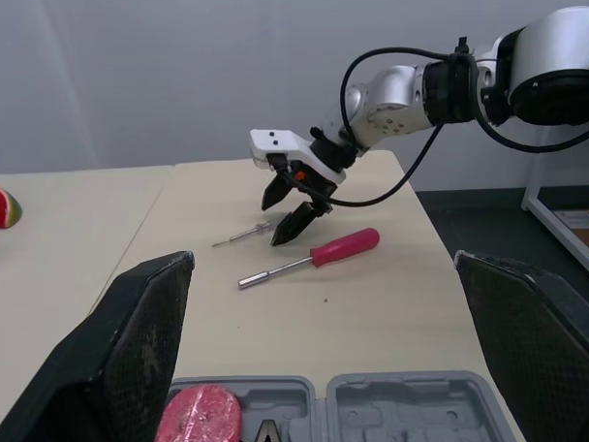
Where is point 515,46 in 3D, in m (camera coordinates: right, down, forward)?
(0.173, -0.137, 0.299)

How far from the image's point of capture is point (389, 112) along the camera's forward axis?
14.42 inches

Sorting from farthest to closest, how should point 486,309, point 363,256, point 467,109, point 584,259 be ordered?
point 584,259
point 363,256
point 467,109
point 486,309

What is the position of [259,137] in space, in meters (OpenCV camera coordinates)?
(-0.037, -0.088, 0.404)

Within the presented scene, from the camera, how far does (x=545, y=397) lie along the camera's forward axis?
0.07 meters

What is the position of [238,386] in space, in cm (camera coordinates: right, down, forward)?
(-4.3, 12.7, 28.9)

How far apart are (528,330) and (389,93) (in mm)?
322

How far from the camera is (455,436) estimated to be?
0.804ft

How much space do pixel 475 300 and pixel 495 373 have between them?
17mm

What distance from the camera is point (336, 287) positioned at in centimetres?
39.5

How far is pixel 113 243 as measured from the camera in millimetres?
489

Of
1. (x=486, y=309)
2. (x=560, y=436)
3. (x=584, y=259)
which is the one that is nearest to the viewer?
(x=560, y=436)

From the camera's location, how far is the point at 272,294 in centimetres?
39.2

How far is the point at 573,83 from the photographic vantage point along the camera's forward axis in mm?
267

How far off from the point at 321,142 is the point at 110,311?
37.6 centimetres

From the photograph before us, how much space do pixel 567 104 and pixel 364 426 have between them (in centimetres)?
27.6

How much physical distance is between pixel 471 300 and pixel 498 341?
0.01 metres

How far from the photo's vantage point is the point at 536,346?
69mm

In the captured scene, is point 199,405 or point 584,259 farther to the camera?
point 584,259

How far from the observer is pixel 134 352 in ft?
0.21

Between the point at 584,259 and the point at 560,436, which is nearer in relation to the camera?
the point at 560,436

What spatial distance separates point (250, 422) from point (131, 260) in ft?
0.88

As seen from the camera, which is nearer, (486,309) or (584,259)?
(486,309)
